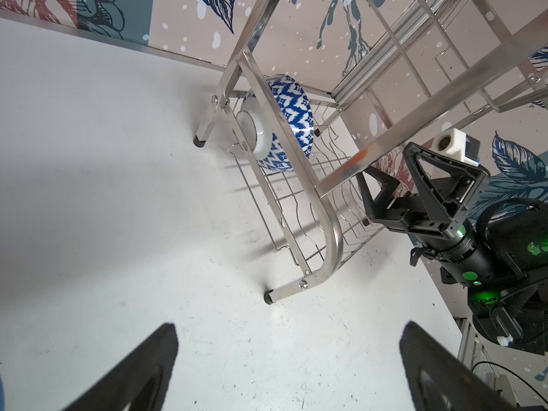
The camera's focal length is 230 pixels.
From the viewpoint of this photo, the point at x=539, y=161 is 45.6 cm away.
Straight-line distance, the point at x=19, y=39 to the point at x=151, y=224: 23.6 cm.
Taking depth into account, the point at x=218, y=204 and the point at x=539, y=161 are 66.1 cm apart.
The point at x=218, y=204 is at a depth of 32.1 cm.
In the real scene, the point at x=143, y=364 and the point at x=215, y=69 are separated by 48.4 cm, point to point.
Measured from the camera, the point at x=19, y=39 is 26.5 cm away.
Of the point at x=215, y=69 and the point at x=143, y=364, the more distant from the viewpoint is the point at x=215, y=69.
